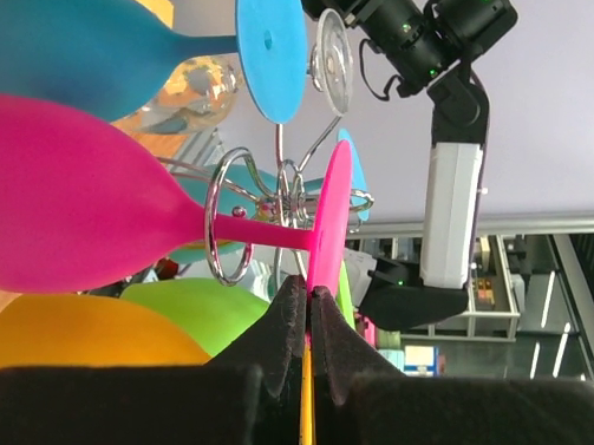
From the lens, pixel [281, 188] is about 10.5 in away.
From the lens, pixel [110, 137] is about 6.6 in away.
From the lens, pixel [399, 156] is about 34.5 in away.
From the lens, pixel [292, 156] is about 36.0 in away.
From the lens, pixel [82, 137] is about 6.4 in away.
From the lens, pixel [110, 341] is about 9.5 in away.
